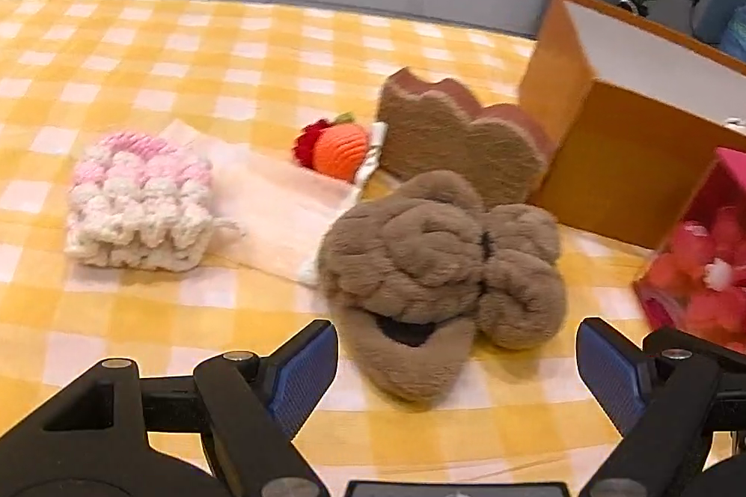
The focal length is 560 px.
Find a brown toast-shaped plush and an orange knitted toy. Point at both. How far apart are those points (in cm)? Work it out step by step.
Brown toast-shaped plush: pixel (439, 127), depth ~ 35.3 cm
Orange knitted toy: pixel (340, 151), depth ~ 34.8 cm
Gap in the image plane ~ 6.5 cm
Depth gap = 35.3 - 34.8 = 0.5 cm
Distance = sqrt(gap in the image plane**2 + depth gap**2) = sqrt(6.5**2 + 0.5**2) = 6.5 cm
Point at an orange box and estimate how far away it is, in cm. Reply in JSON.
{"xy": [634, 103], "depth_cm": 34.5}
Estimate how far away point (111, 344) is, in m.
0.222
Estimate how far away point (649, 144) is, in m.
0.363
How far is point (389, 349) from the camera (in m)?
0.260
